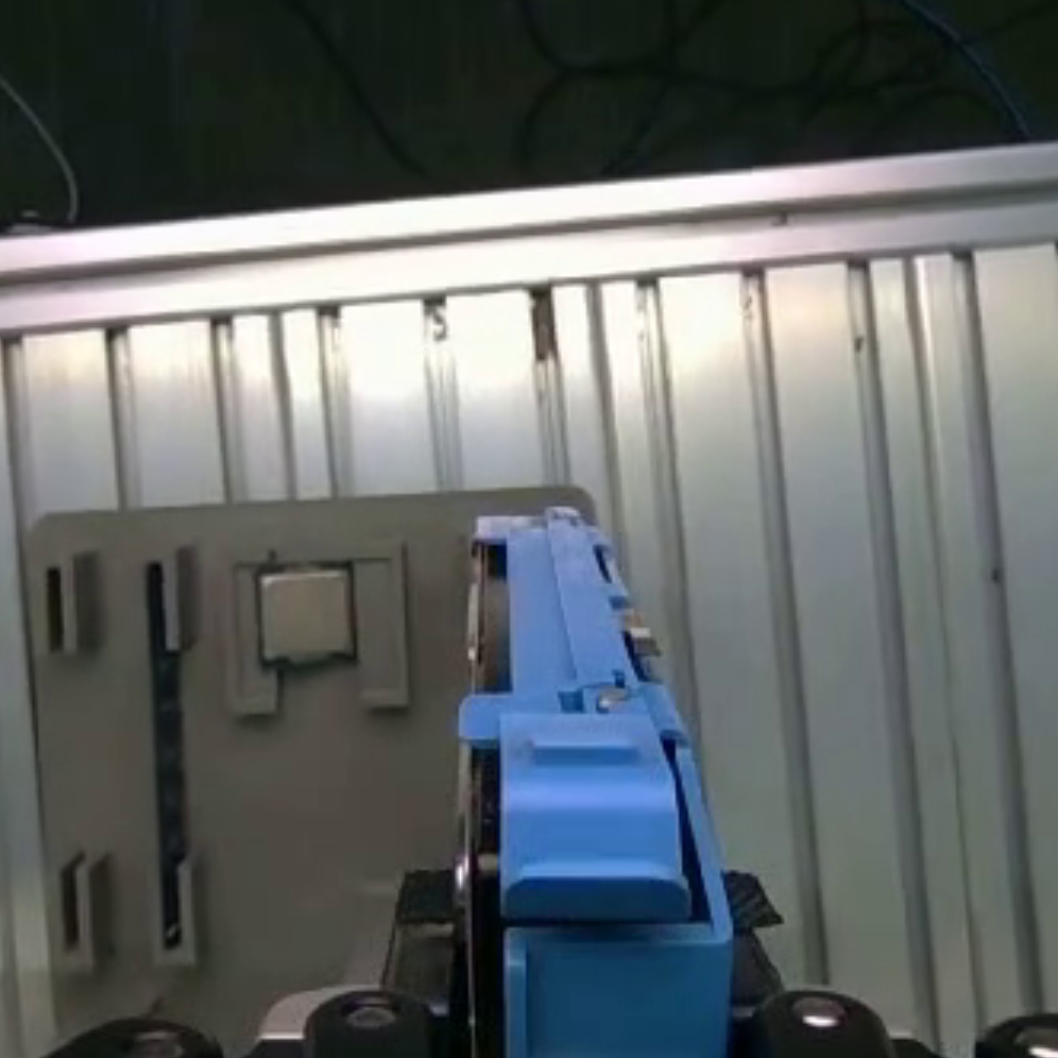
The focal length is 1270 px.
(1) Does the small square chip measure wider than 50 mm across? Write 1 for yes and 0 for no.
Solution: 0
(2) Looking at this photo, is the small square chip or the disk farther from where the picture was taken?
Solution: small square chip
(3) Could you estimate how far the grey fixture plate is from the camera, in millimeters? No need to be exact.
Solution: 461
